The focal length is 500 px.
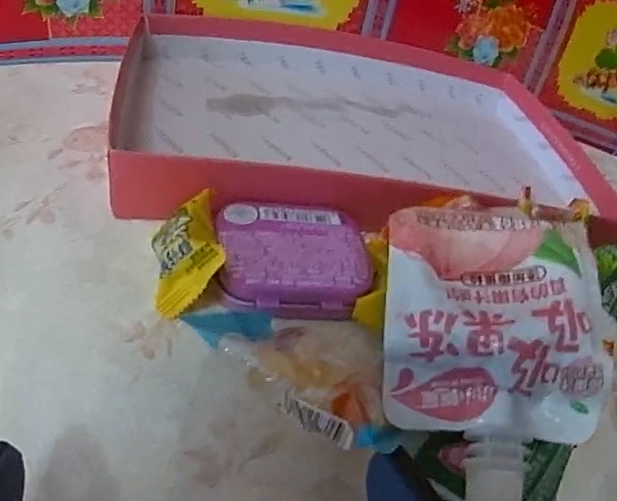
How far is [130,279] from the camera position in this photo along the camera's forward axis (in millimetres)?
171

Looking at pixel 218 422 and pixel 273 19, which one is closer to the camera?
pixel 218 422

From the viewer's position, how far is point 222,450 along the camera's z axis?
13.4 cm

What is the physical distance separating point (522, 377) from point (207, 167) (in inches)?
5.07

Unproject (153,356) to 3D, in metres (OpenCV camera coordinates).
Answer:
(-0.049, 0.034, 0.151)

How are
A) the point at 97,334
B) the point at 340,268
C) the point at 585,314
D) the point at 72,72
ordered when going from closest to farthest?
1. the point at 585,314
2. the point at 97,334
3. the point at 340,268
4. the point at 72,72

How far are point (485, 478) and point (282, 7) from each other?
298mm

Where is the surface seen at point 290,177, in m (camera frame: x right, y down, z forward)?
(-0.006, -0.028, 0.191)

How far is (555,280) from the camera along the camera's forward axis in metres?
0.13

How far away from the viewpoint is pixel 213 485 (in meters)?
0.13

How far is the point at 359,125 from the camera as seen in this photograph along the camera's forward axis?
0.958 feet

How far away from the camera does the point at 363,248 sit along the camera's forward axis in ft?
0.62

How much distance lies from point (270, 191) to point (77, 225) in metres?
0.08

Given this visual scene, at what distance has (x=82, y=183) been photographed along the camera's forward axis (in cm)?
20.3

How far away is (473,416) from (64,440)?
0.11 metres

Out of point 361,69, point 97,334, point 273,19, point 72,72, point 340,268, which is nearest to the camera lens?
point 97,334

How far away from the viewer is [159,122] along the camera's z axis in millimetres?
248

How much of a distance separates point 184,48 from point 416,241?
237 millimetres

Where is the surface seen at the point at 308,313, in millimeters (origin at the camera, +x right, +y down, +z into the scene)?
(0, 22, 173)

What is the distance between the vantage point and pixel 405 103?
1.100ft

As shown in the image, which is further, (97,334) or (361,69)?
(361,69)

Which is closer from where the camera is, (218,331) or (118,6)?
(218,331)

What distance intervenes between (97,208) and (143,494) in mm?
122
